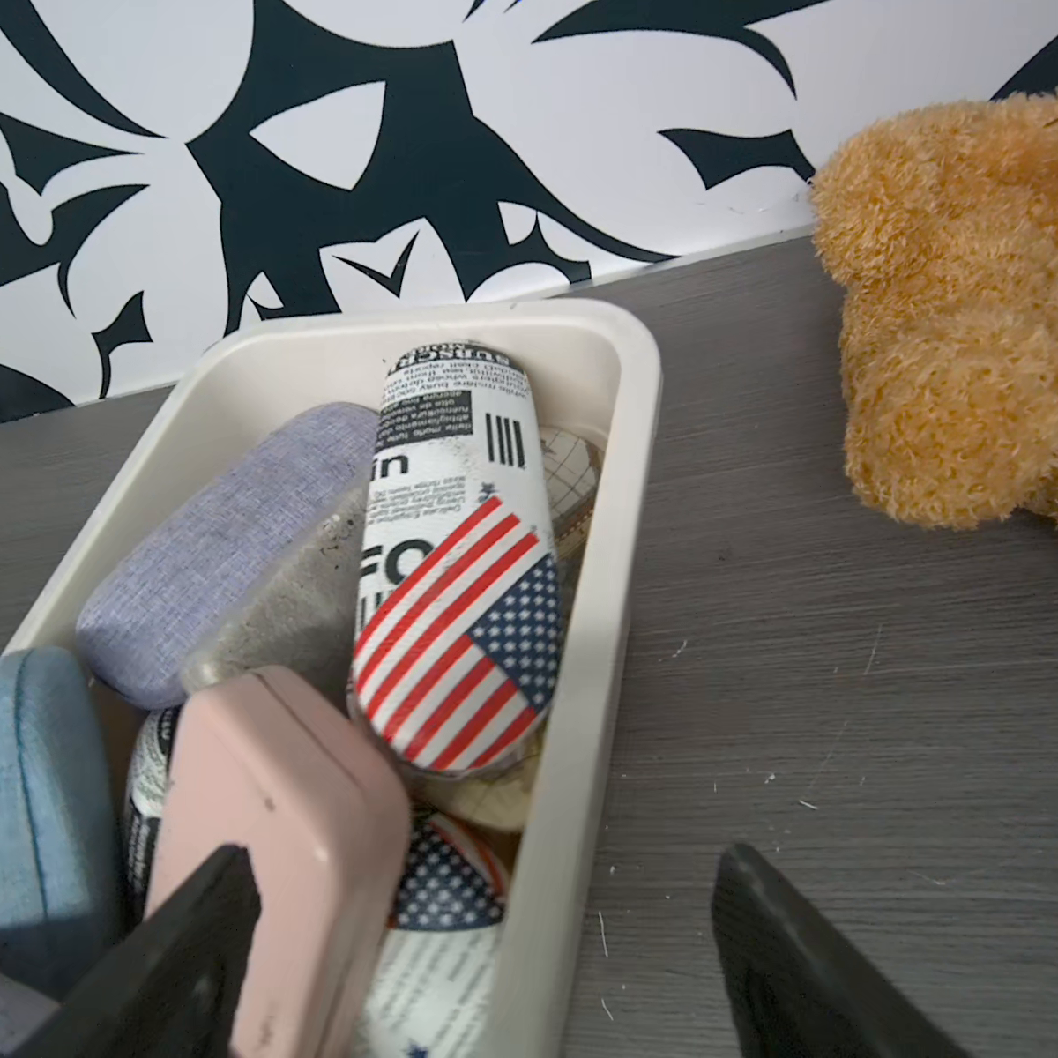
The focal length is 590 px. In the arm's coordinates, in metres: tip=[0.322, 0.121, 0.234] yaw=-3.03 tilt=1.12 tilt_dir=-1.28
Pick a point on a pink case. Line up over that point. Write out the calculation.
Pink case: at (286, 784)
Where the gripper would land: (576, 909)
Error right in the image ≈ -0.066 m
Error up in the image ≈ 0.023 m
Image right, in the arm's axes = (cos(yaw), sin(yaw)) = (cos(-3.03), sin(-3.03)) = (-0.994, -0.111)
Image up, in the arm's axes = (-sin(yaw), cos(yaw)) = (0.111, -0.994)
Move = error right * image right + error up * image up = -0.066 * (-0.994, -0.111) + 0.023 * (0.111, -0.994) = (0.068, -0.016) m
New position = tip + move = (0.322, 0.121) + (0.068, -0.016) = (0.390, 0.105) m
Distance to move = sqrt(0.068^2 + (-0.016)^2) = 0.070 m
Lined up already (within 0.02 m)? 0.070 >= 0.02, so no
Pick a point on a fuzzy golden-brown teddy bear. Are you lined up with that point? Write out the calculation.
Fuzzy golden-brown teddy bear: at (1014, 391)
Where the gripper would land: (576, 909)
Error right in the image ≈ 0.146 m
Error up in the image ≈ 0.130 m
Image right, in the arm's axes = (cos(yaw), sin(yaw)) = (cos(-3.03), sin(-3.03)) = (-0.994, -0.111)
Image up, in the arm's axes = (-sin(yaw), cos(yaw)) = (0.111, -0.994)
Move = error right * image right + error up * image up = 0.146 * (-0.994, -0.111) + 0.130 * (0.111, -0.994) = (-0.131, -0.145) m
New position = tip + move = (0.322, 0.121) + (-0.131, -0.145) = (0.191, -0.024) m
Distance to move = sqrt((-0.131)^2 + (-0.145)^2) = 0.195 m
Lined up (within 0.02 m)? 0.195 >= 0.02, so no
